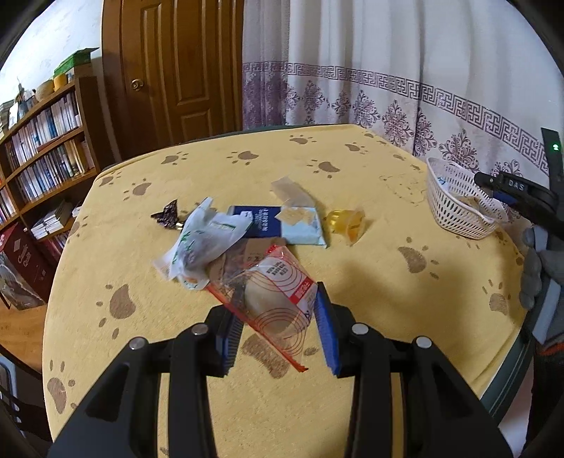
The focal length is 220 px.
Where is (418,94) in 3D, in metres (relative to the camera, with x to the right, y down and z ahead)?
(0.334, -0.334, 0.366)

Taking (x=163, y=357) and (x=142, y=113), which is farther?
(x=142, y=113)

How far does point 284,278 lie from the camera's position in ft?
0.358

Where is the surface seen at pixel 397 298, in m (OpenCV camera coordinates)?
(0.128, 0.072, 0.204)

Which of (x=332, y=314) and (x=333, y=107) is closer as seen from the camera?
(x=332, y=314)

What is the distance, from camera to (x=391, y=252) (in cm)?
25.2

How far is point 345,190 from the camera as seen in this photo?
0.344m

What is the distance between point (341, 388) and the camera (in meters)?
0.143

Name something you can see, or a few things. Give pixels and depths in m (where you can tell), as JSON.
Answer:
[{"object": "dark candy", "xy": [166, 213], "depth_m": 0.252}, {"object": "yellow jelly cup", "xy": [347, 222], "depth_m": 0.244}, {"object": "yellow paw-print cloth", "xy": [317, 405], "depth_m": 0.133}, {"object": "bookshelf", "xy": [42, 148]}, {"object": "blue packet", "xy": [279, 226], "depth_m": 0.257}, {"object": "white-green packet", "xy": [204, 243], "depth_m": 0.210}]

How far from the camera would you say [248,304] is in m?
0.096

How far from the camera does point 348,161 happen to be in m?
0.422

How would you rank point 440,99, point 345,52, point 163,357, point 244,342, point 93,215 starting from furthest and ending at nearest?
point 345,52, point 440,99, point 93,215, point 244,342, point 163,357

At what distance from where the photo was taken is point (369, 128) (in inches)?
23.65

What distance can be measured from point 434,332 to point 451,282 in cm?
8.6

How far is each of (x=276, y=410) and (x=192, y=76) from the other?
1.352 meters

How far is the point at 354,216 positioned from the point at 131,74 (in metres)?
1.314

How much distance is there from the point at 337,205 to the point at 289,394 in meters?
0.257

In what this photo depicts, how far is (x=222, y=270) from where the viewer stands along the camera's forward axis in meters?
0.213
